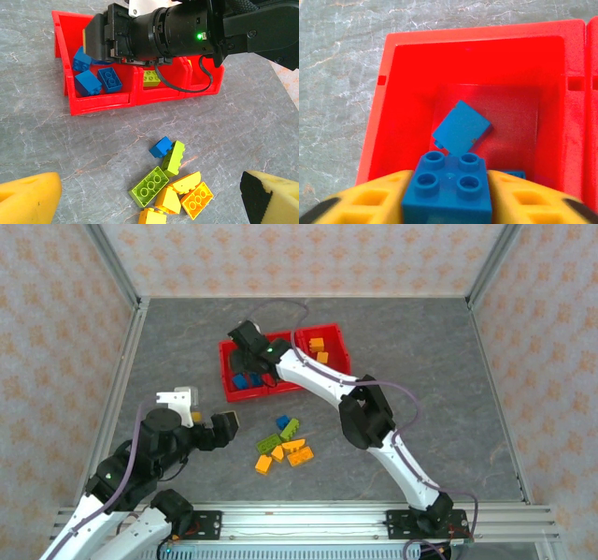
Relative to the end effector, the containers at (381, 117) falls on the left.
The gripper, to aim squarely at the containers at (381, 117), must move in the image up.
From the current fingertip position, the red bin at (411, 60) is reached by moving 0.029 m to the left, 0.047 m up and 0.067 m forward.
Moving straight along its axis, the tool tip reaches the level of the containers at (381, 117) after 0.036 m.
The blue four-stud brick at (449, 179) sits 0.017 m from the gripper's fingertips.
